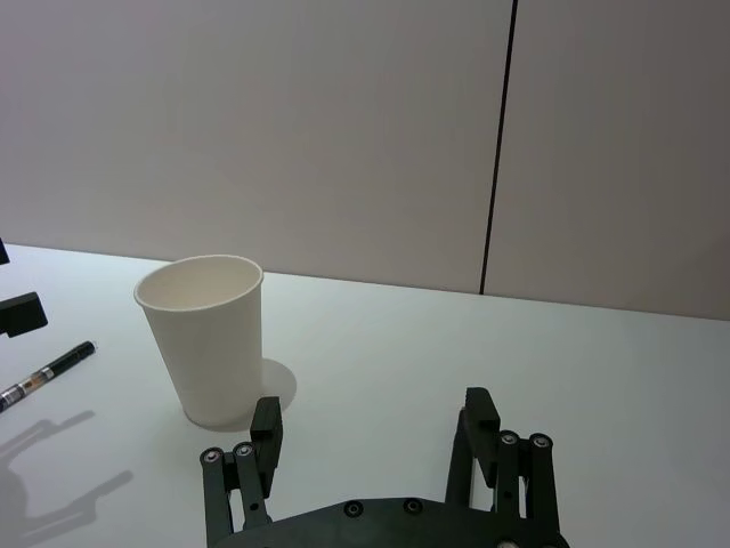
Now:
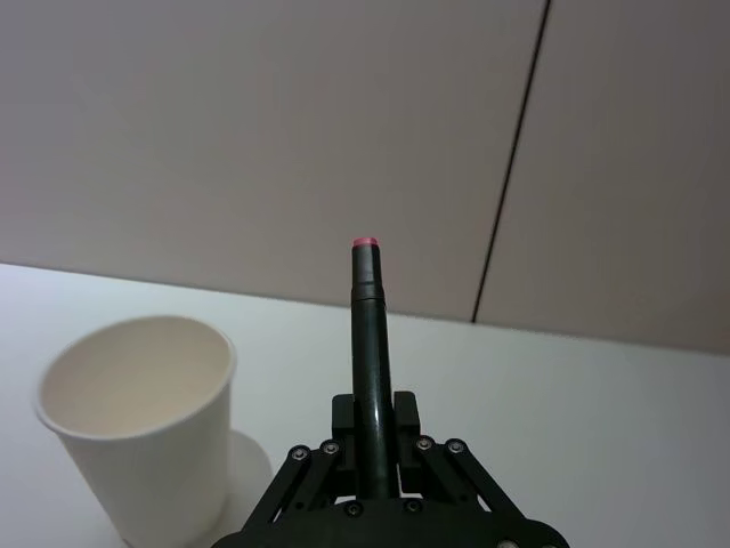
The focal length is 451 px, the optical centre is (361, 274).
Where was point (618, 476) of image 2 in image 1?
[588, 405]
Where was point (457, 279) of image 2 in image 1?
[464, 254]
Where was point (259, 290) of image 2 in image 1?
[301, 268]
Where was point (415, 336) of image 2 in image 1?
[428, 303]
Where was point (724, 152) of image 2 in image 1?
[684, 130]
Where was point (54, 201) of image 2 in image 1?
[148, 199]
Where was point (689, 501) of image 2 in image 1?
[648, 425]
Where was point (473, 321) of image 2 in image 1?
[481, 293]
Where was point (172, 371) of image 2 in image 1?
[223, 296]
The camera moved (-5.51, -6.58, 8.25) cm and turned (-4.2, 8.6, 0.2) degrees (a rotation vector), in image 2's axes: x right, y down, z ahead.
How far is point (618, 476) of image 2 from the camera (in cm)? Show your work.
In image 1: (588, 405)
Lens distortion: small
Corrected for the turn = (588, 405) rotated by (4.2, -8.6, -0.2) degrees = (506, 363)
Disparity in y = 363 − 476 = -113 px
Pixels from centre = 363 − 274 = 89 px
Depth = (focal length × move down − pixels from centre × move ahead) / disparity = (451 × (-6.58) − 89 × 8.25) / (-113) = (-2967.58 − 734.25) / (-113) = -3701.83 / (-113) = 32.8 cm
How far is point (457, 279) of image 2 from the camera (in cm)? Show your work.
In image 1: (464, 254)
Lens distortion: small
Corrected for the turn = (464, 254) rotated by (4.2, -8.6, -0.2) degrees = (395, 221)
Disparity in x = 395 − 457 = -62 px
Pixels from centre = 395 − 361 = 34 px
Depth = (focal length × move right − pixels from centre × move ahead) / disparity = (451 × (-5.51) − 34 × 8.25) / (-62) = (-2485.01 − 280.5) / (-62) = -2765.51 / (-62) = 44.6 cm
